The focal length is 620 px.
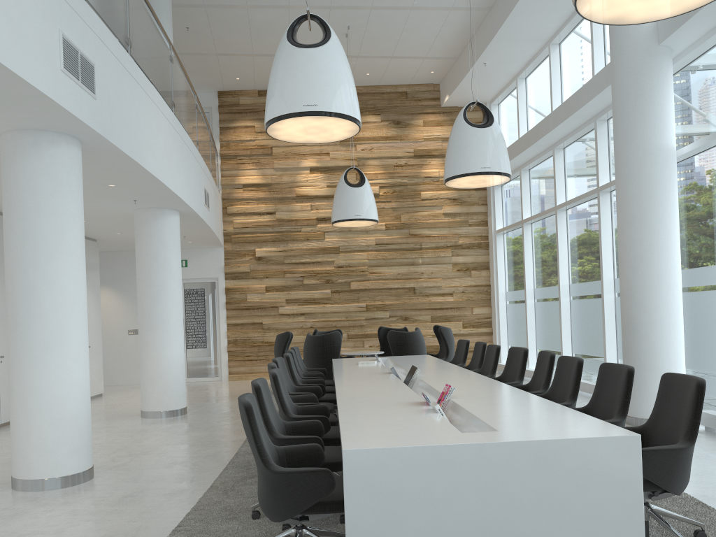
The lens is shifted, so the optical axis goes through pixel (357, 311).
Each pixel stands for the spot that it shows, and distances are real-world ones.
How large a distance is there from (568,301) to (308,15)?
7.28 m

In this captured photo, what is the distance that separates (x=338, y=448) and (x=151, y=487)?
74.5 inches

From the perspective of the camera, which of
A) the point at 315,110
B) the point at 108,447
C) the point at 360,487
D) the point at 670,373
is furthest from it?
the point at 108,447

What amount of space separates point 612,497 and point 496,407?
3.73 ft

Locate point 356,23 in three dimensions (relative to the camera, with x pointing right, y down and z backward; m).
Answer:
(-0.03, -5.24, -11.27)

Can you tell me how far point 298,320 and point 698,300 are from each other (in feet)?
29.0

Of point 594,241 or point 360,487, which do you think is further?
point 594,241

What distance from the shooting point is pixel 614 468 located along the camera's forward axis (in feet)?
10.2

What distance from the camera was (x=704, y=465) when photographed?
5.29 meters

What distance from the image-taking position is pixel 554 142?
10899 millimetres

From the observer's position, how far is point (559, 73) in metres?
11.0

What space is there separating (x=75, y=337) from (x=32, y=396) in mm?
598

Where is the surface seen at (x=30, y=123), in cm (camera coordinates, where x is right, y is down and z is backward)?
(-273, -157, -517)

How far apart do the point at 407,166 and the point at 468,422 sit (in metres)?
11.2

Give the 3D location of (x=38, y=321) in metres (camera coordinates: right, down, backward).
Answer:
(-2.73, 0.08, -5.31)

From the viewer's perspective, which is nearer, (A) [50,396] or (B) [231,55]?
(A) [50,396]

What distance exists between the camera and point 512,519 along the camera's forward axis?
307 cm

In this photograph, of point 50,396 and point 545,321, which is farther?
point 545,321

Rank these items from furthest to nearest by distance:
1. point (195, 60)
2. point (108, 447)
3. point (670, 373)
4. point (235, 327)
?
point (235, 327) → point (195, 60) → point (108, 447) → point (670, 373)

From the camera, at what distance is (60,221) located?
17.8 feet

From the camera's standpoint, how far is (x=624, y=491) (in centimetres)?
310

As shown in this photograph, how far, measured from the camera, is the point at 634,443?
3108mm

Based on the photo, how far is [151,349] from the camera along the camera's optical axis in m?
9.11
